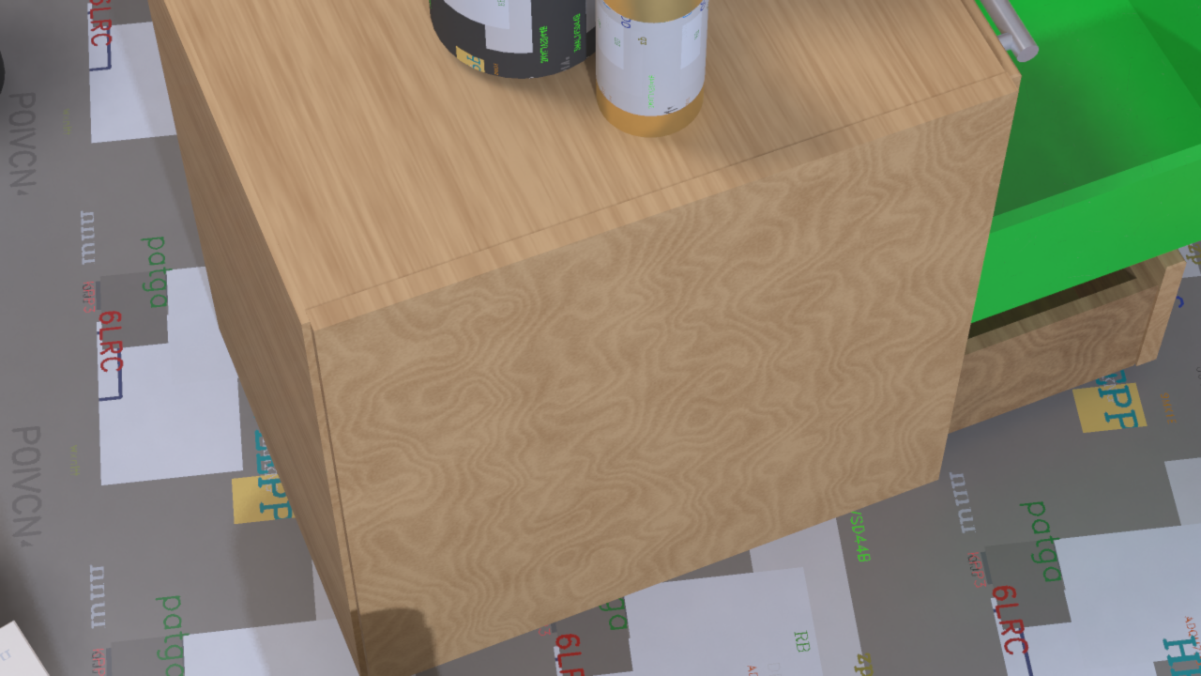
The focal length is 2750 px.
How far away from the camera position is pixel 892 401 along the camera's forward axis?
53.18 inches

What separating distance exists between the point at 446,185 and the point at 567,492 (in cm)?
21.1

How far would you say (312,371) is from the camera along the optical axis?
1133 mm

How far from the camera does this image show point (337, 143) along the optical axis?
115.1 centimetres

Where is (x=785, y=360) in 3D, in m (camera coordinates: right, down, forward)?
(0.086, 0.010, 1.274)

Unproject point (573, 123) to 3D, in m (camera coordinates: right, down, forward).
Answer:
(-0.011, -0.090, 1.156)

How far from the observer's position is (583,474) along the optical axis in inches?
50.60

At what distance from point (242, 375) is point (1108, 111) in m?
0.47

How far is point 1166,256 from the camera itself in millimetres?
1393

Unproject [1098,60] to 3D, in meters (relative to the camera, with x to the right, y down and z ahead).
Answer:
(0.261, -0.145, 1.442)

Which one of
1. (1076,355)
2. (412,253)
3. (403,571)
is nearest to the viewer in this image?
(412,253)

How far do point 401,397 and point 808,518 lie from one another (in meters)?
0.33

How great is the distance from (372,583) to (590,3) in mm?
312

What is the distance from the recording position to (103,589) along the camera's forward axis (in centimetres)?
141.0

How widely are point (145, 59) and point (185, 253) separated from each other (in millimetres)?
140

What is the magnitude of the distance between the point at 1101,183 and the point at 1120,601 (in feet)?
0.76

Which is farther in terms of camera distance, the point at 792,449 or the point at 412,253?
the point at 792,449

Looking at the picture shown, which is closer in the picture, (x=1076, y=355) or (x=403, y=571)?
(x=403, y=571)

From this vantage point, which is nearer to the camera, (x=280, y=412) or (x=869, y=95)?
(x=869, y=95)

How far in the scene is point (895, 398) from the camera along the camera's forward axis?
53.13 inches

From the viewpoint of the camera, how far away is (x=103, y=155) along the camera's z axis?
1.56 metres

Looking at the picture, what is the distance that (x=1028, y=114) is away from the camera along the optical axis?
1423mm

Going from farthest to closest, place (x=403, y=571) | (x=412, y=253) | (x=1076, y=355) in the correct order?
(x=1076, y=355), (x=403, y=571), (x=412, y=253)
